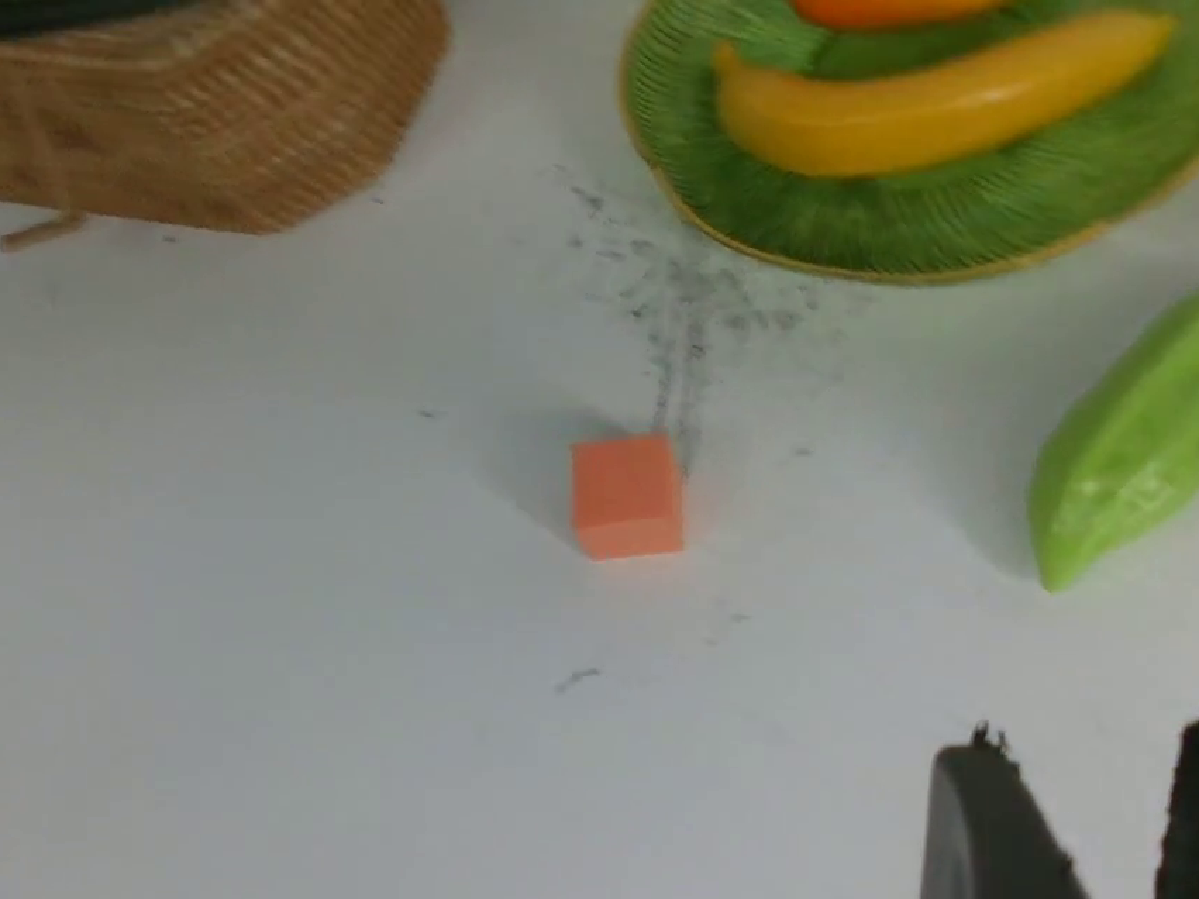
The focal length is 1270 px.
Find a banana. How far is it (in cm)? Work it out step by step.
Location: (889, 124)
Edge pixels: (718, 115), (1130, 81)
Apparent size = sqrt((1130 - 718)^2 + (115 - 81)^2) = 413 px
Real size ≈ 15.5 cm
Distance from the camera = focal length * real size / apparent size = 1270 * 15.5 / 413 = 47.7 cm
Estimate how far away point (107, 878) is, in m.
0.488
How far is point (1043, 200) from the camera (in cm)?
49.8
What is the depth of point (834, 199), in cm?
51.9
